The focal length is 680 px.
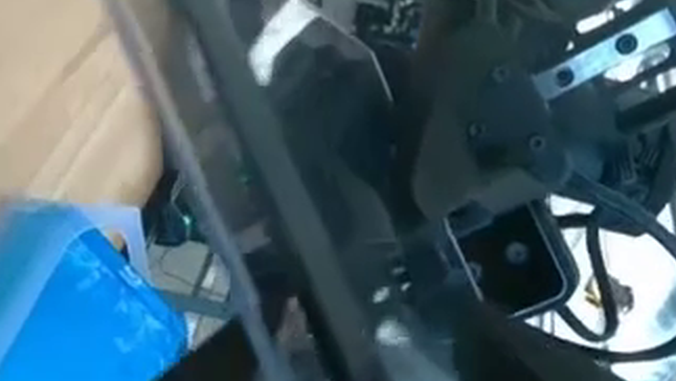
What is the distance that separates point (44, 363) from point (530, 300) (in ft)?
0.90

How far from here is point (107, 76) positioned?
1.785 ft

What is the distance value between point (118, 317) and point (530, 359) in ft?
1.32

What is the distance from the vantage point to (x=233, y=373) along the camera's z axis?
7.7cm

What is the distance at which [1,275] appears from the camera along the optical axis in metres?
0.38

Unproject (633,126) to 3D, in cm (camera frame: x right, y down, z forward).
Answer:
(10.2, -2.2, 24.4)

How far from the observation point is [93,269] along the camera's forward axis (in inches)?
16.82

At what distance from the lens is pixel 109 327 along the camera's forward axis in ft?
1.42

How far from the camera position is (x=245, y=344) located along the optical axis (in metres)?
0.09

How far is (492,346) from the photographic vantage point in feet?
0.29

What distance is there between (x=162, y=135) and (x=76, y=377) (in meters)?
0.35

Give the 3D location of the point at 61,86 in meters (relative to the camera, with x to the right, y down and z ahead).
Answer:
(-0.196, -0.073, 0.471)

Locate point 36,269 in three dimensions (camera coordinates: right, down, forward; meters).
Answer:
(-0.176, 0.045, 0.381)

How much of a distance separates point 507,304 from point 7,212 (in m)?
0.32

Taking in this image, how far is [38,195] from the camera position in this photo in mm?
466

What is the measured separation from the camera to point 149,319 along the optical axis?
46.9cm
